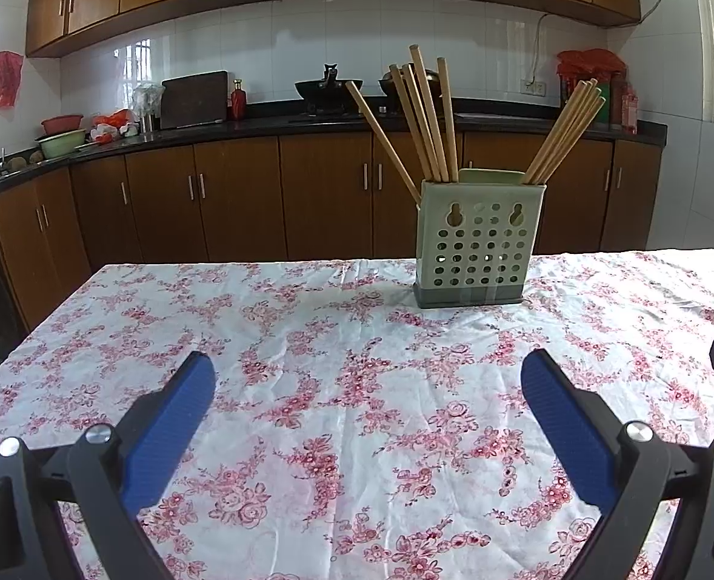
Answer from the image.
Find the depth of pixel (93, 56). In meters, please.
1.60 m
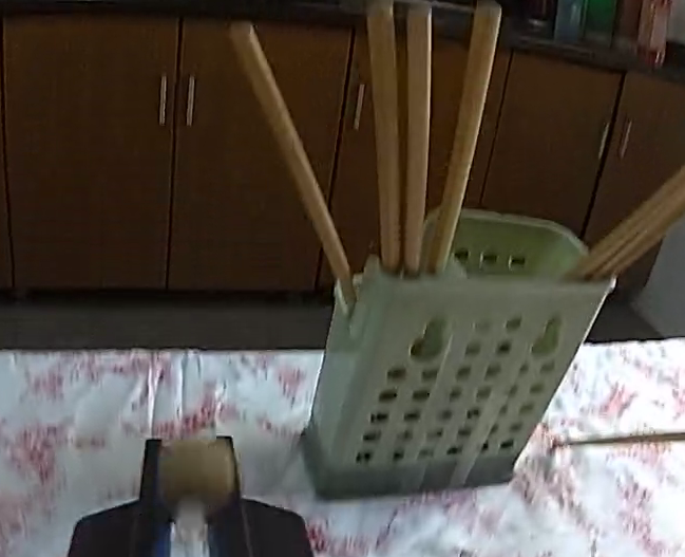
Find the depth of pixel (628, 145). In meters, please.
1.72 m
